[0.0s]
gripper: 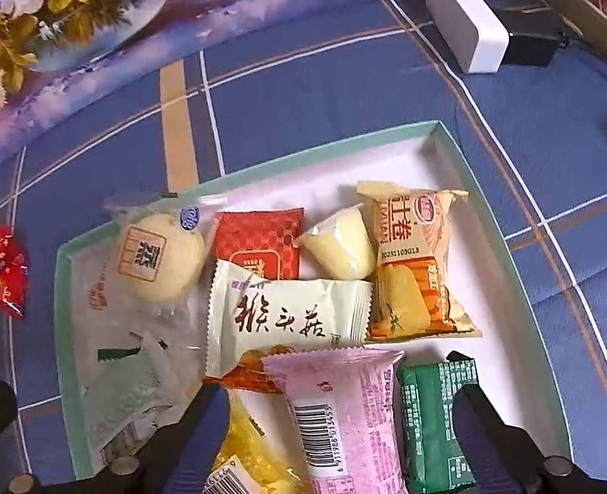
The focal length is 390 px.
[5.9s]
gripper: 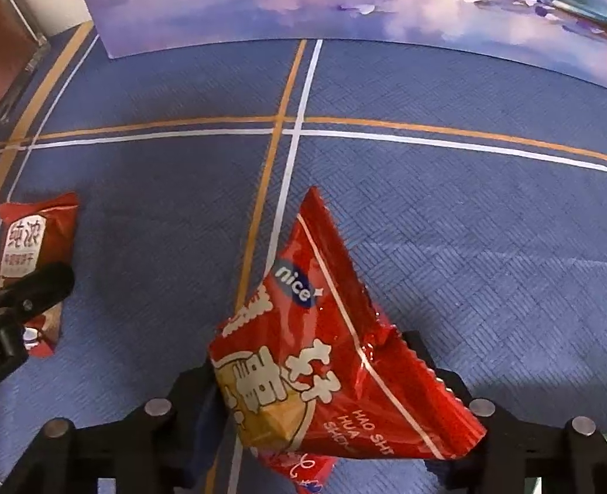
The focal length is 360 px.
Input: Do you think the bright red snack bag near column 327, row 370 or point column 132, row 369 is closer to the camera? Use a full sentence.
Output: From the camera's viewpoint, the closer of the bright red snack bag near column 327, row 370 and point column 132, row 369 is the bright red snack bag near column 327, row 370.
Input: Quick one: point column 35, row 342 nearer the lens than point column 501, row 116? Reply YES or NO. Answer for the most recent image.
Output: YES
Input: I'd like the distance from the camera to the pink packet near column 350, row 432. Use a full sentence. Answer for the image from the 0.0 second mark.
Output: From the look of it, the pink packet near column 350, row 432 is 158 mm from the camera.
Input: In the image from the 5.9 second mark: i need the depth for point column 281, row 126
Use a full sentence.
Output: The estimated depth of point column 281, row 126 from the camera is 165 mm.
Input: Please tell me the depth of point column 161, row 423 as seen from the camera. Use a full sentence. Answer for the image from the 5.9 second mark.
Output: The z-distance from the camera to point column 161, row 423 is 70 mm.
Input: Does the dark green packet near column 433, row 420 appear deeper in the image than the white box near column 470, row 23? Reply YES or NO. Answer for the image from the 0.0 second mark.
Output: NO
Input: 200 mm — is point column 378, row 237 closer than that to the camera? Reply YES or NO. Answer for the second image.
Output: YES
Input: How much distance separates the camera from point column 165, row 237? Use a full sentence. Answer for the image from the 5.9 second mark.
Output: The z-distance from the camera to point column 165, row 237 is 154 mm.
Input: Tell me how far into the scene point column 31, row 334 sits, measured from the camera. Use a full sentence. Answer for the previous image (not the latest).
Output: Point column 31, row 334 is at a depth of 266 mm.
